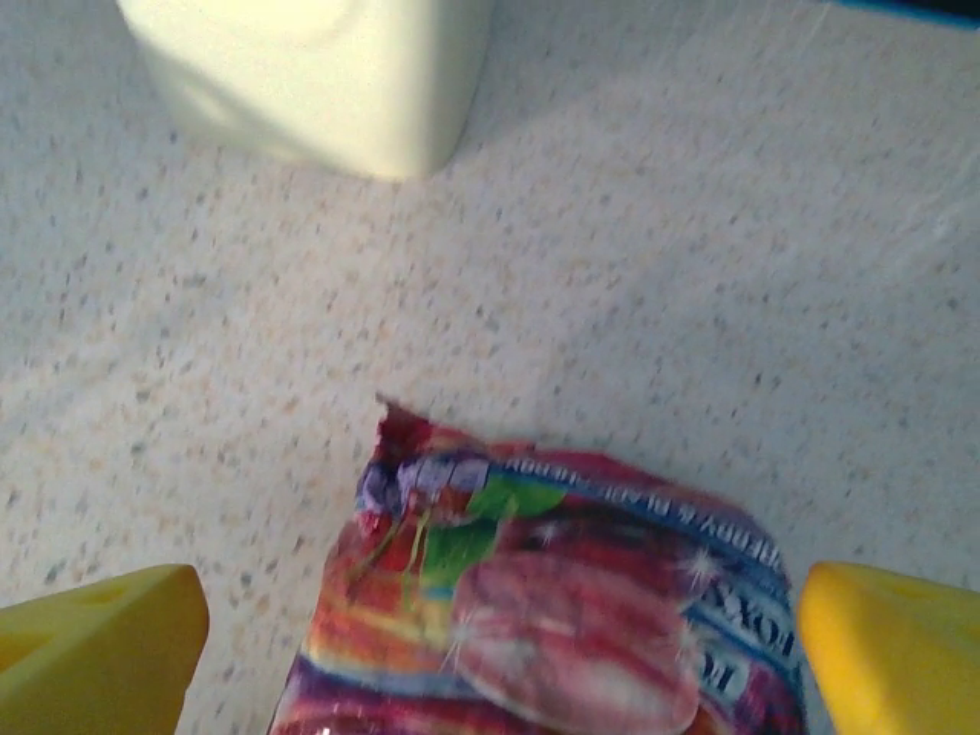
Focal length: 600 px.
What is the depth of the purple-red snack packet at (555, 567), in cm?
13.4
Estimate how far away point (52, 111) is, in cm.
23.3
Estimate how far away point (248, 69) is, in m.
0.201
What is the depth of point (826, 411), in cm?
20.5
